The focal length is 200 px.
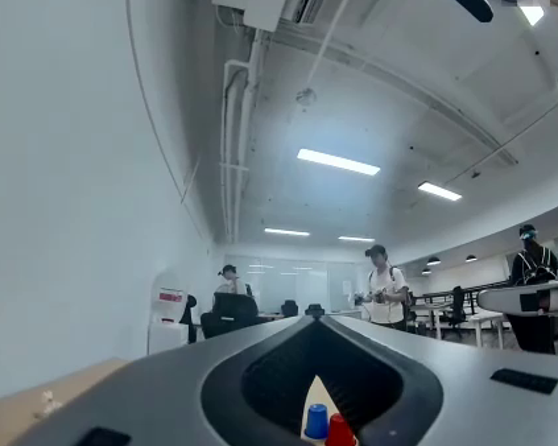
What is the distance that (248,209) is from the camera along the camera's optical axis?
6206mm

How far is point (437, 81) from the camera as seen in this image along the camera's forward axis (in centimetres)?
164.1

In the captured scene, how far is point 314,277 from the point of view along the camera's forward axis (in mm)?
5817

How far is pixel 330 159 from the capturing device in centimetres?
240.0

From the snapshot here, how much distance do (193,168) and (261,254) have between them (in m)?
3.71

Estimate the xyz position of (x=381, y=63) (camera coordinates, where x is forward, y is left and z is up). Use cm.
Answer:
(162.4, -105.1, 177.2)

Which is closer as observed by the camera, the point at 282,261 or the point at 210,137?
the point at 210,137

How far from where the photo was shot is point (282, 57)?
6.435 feet

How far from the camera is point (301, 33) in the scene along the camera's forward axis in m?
1.42

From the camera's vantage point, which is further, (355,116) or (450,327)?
(450,327)

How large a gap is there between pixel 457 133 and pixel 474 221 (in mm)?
2445

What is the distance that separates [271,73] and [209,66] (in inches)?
30.59

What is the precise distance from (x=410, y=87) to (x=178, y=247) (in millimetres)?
3526

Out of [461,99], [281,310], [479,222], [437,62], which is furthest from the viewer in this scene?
[281,310]

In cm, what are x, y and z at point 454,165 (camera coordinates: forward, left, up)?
(316.4, -373.6, 126.2)

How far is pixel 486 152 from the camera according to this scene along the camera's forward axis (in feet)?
8.33

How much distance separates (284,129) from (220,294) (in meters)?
2.74

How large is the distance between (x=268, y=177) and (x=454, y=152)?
4015 millimetres

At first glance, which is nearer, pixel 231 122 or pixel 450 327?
pixel 231 122

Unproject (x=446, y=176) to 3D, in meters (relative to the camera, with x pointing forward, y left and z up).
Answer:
(3.549, -3.864, 1.110)

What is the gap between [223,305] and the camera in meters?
1.33

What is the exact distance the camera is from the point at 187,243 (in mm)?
2774

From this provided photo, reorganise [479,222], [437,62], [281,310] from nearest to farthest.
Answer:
1. [437,62]
2. [479,222]
3. [281,310]
